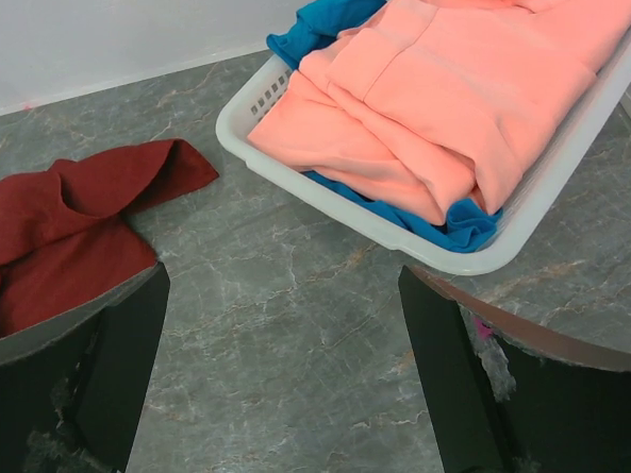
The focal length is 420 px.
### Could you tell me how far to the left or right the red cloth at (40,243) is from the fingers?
28.1 centimeters to the left

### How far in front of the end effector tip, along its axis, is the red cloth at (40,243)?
20.7 centimeters

